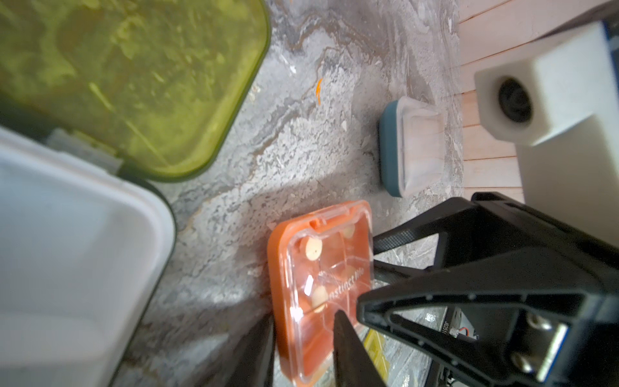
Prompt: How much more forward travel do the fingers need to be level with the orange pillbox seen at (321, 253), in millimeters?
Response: 19 mm

